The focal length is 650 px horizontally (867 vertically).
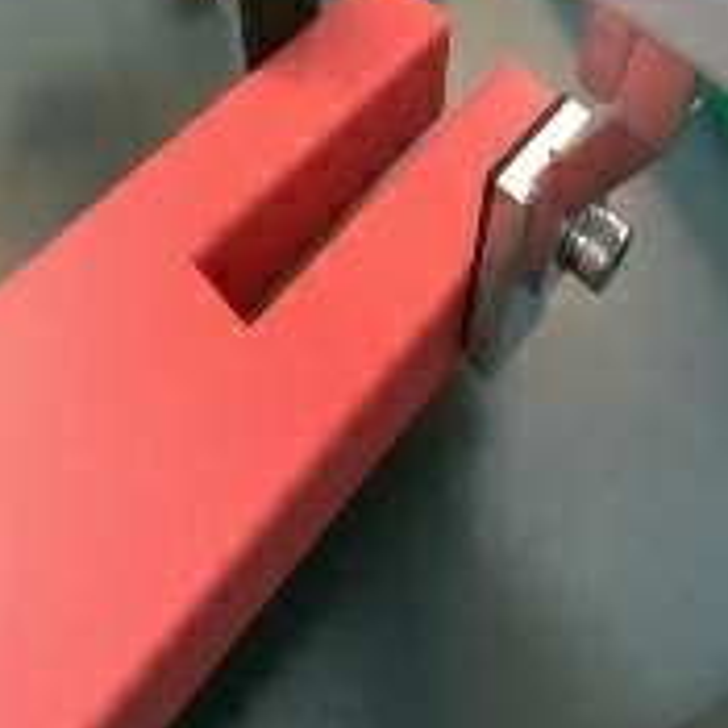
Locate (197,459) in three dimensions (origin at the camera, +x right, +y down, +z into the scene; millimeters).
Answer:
(-29, 12, 112)

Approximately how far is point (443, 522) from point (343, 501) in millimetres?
30

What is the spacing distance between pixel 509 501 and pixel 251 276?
0.071m

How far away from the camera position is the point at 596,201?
10.7 cm

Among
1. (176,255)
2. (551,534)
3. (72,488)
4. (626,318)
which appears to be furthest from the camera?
(626,318)

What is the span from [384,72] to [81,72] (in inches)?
4.50

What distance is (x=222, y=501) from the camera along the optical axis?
0.109 m

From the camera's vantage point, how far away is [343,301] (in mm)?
126

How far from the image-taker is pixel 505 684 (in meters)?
0.137

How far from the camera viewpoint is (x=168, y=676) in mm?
104

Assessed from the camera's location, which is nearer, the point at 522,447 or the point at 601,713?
the point at 601,713

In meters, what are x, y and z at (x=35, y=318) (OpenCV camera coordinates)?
(-0.063, -0.007, 0.122)

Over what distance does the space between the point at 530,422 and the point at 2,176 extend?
0.160 meters

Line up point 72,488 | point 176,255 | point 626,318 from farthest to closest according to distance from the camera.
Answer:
point 626,318 > point 176,255 > point 72,488

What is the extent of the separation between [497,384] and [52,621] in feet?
0.354

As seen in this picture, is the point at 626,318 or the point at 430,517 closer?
the point at 430,517

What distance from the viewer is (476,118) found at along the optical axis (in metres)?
0.146

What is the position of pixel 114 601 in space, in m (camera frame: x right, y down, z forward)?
(-0.039, 0.028, 0.102)

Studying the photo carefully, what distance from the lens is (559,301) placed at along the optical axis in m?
0.177

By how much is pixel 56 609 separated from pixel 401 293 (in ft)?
0.238

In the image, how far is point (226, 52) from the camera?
21.4cm

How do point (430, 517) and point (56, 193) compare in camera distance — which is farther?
point (56, 193)

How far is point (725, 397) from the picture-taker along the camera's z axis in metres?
0.166
